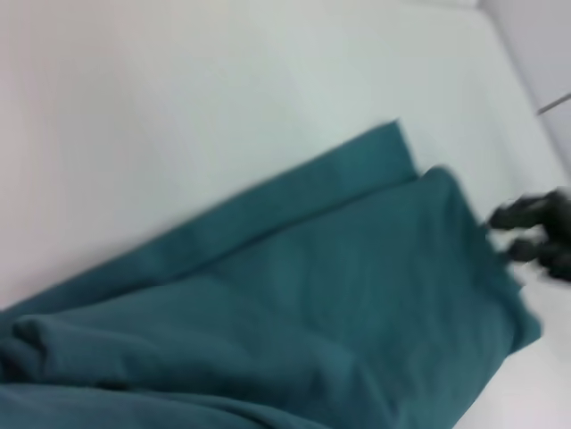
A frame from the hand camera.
From this vantage point, how far off is the spot at pixel <161, 35> (cm)? Answer in JSON.
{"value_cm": 39.3}
Could you figure out which of the spot at pixel <40, 192> and the spot at pixel <348, 85> is farther away? Answer in JSON.
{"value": "spot at pixel <348, 85>"}
Tell me the distance from the camera to the spot at pixel <35, 121>. I need it in cm. Answer in JSON.
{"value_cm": 31.4}
what is distance of the spot at pixel <471, 139> to the camera
I need it in cm. Answer in JSON.
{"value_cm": 63.6}
How far back from the spot at pixel <66, 92> is the spot at pixel <411, 239> along the optical axis (cm)? Answer in JSON.
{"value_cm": 13.9}
